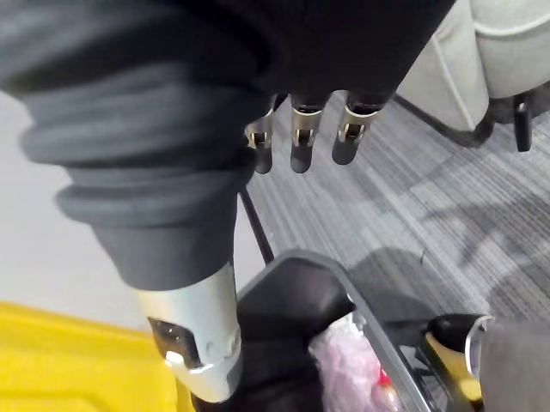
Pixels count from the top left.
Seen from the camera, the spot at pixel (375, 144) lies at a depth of 71cm.
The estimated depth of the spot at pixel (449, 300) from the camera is 51cm.
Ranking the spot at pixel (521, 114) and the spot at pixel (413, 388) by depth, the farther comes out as the spot at pixel (521, 114).
